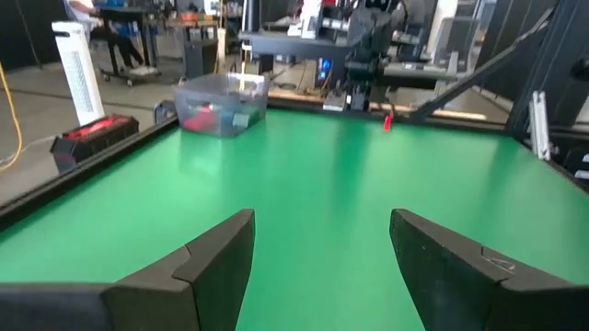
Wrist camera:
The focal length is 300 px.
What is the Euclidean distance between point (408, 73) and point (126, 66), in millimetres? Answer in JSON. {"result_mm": 4346}
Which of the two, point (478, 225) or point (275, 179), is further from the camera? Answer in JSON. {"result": "point (275, 179)"}
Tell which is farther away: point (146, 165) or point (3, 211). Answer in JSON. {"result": "point (146, 165)"}
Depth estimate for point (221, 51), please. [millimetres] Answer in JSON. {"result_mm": 3975}
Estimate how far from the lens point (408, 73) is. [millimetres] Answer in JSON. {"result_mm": 1156}
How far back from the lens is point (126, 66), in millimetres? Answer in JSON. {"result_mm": 4230}
